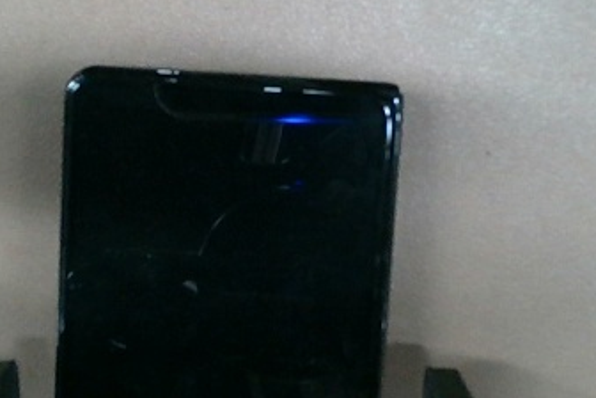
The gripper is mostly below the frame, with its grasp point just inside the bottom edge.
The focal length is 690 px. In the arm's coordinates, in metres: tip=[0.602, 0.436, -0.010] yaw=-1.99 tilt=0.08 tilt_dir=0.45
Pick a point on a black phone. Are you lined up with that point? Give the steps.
Black phone: at (229, 198)
Going straight down, the gripper lands at: (227, 381)
Offset right in the image ≈ 0.004 m
Offset up in the image ≈ 0.048 m
Image right, in the arm's axes = (cos(yaw), sin(yaw)) = (cos(-1.99), sin(-1.99)) = (-0.407, -0.913)
Image up, in the arm's axes = (-sin(yaw), cos(yaw)) = (0.913, -0.407)
Move = offset right × image right + offset up × image up = 0.004 × (-0.407, -0.913) + 0.048 × (0.913, -0.407) = (0.042, -0.023) m
Goal = tip + move = (0.602, 0.436) + (0.042, -0.023) = (0.644, 0.413) m
Length of the move = √(0.042² + (-0.023)²) = 0.048 m
Lined up (within 0.02 m)? 0.048 ≥ 0.02, so no
